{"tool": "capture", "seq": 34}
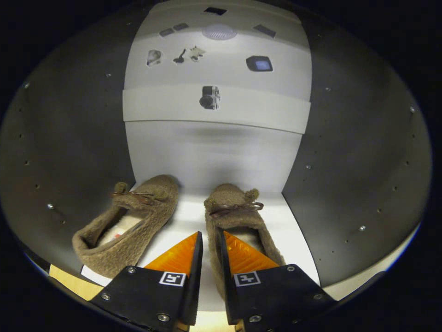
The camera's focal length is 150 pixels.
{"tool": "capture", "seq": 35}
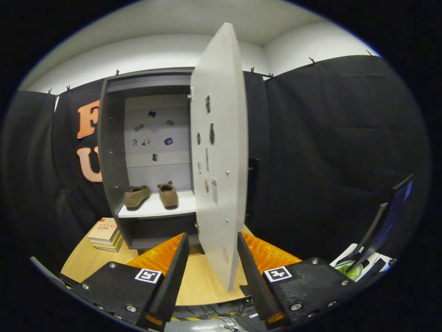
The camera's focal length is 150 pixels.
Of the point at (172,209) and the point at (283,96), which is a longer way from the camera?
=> The point at (283,96)
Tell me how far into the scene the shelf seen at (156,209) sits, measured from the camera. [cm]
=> Roughly 52.1 cm
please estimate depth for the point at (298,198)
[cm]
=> Roughly 97.6 cm
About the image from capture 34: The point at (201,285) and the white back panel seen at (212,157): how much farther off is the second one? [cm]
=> Roughly 15.4 cm
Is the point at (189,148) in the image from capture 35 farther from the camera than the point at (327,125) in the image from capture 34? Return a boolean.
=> True
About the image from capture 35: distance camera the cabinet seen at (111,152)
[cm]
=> Roughly 48.7 cm
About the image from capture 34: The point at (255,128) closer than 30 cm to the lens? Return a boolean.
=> True
